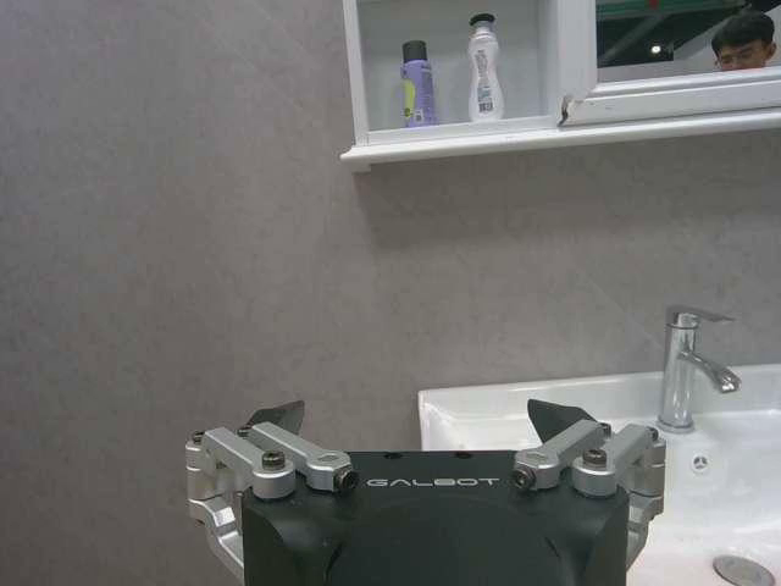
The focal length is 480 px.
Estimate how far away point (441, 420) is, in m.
0.761
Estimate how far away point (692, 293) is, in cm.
77.0
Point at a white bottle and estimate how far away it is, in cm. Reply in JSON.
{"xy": [486, 98], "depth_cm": 66.1}
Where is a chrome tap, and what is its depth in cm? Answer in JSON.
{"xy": [681, 359], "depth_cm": 69.9}
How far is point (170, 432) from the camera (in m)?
0.843
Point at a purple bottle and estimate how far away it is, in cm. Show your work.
Pixel: (416, 70)
Edge pixels: (413, 40), (421, 125)
Apparent size = √((421 - 413)² + (125 - 40)²) = 85 px
Physical size ≈ 11.7 cm
Distance = focal length · physical size / apparent size = 480 · 11.7 / 85 = 66.1 cm
